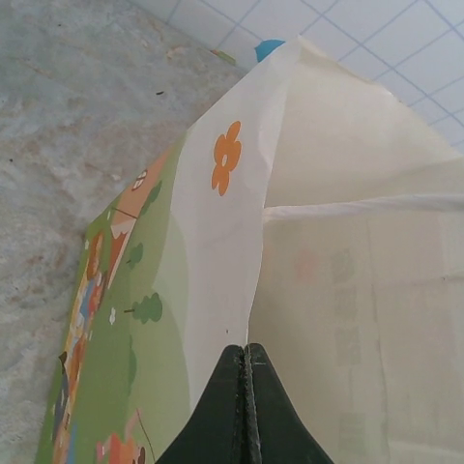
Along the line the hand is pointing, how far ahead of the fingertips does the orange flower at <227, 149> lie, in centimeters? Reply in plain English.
Measured along the approach axis, the fingertips are short of the orange flower at <227, 149> by 4.9 centimetres.
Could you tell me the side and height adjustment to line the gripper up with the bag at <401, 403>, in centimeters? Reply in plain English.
The gripper is lined up with the bag at <401, 403> once it moves 8.2 centimetres to the right and 9.2 centimetres down.
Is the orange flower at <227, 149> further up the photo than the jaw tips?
Yes.
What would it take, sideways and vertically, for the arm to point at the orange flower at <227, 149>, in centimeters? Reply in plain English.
Before approaching the orange flower at <227, 149>, the arm must first move 0.5 centimetres to the left and 4.2 centimetres up.
